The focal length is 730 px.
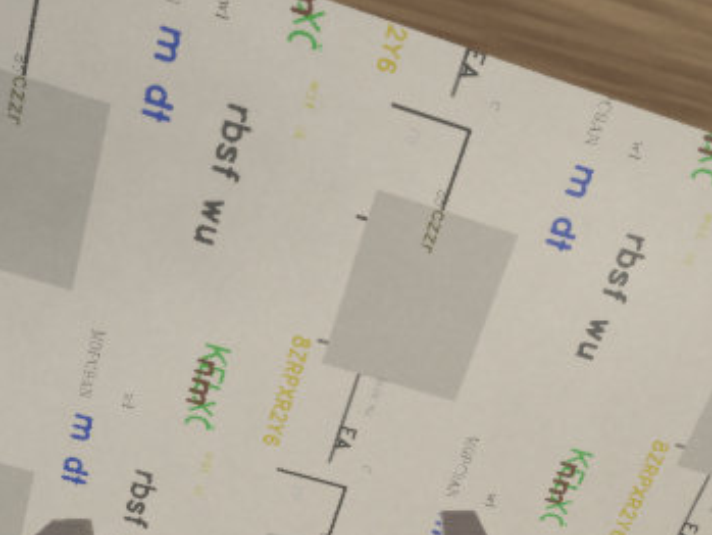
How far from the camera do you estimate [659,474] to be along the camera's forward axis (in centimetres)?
18.4

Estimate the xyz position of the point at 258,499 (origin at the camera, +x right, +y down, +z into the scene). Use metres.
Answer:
(-0.025, 0.060, 0.190)

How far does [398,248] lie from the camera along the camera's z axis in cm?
17.0

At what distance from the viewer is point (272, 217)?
16.9 centimetres

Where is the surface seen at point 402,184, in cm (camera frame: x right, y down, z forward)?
(1.1, -1.9, 16.6)

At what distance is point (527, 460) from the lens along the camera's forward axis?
0.18 m

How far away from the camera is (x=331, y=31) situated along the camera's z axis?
15.8cm

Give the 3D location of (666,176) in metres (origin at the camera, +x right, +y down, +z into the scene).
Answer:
(0.071, -0.021, 0.163)

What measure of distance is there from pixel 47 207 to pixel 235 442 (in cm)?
7.1

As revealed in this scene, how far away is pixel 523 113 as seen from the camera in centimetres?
16.1

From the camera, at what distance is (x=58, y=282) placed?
6.92 inches

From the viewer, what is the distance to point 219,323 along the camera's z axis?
17.7 cm

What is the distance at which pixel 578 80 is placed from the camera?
0.16m
